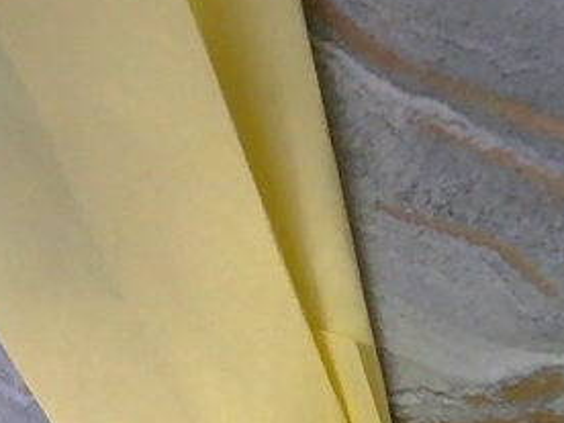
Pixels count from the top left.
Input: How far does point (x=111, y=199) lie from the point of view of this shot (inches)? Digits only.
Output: 4.1
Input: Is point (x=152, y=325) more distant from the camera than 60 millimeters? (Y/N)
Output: Y.
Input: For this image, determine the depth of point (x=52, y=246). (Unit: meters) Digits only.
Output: 0.121
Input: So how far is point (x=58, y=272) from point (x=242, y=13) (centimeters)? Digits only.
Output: 6.0
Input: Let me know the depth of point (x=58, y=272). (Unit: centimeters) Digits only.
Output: 12.2
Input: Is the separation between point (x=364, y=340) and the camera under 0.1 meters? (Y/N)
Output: Y.
